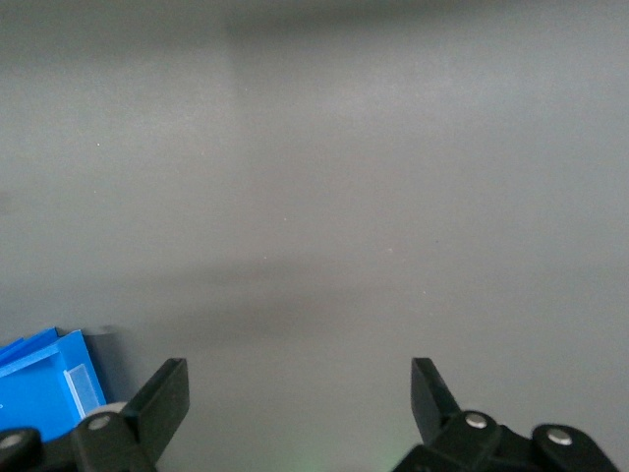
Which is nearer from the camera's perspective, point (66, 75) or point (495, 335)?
point (66, 75)

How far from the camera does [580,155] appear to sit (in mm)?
537

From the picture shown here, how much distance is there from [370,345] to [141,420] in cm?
52.9

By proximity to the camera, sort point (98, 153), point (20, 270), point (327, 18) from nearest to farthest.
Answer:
point (327, 18) → point (98, 153) → point (20, 270)

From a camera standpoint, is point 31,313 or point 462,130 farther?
point 31,313

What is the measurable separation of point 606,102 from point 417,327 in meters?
0.417

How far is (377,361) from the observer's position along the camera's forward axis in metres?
0.617

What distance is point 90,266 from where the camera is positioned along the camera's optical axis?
593 millimetres

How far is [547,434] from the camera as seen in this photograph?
0.095m

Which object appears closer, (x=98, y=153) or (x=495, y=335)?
(x=98, y=153)

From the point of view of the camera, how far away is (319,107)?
53.2 centimetres

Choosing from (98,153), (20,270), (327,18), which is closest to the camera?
(327,18)

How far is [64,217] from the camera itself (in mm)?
577

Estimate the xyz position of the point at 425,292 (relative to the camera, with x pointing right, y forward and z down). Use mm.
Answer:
(167, 588, 85)

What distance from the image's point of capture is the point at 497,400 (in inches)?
24.71

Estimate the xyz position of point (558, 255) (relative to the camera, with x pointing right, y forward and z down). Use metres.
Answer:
(0.365, 0.570, 0.027)

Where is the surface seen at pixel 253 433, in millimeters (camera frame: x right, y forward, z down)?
(-111, 654, 338)

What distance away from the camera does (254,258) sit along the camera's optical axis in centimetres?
58.3

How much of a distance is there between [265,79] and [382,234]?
27.7cm

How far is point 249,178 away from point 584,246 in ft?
1.674

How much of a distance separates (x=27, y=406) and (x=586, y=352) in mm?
919

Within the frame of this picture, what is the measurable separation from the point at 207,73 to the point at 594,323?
0.694 metres

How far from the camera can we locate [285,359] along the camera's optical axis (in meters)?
0.620
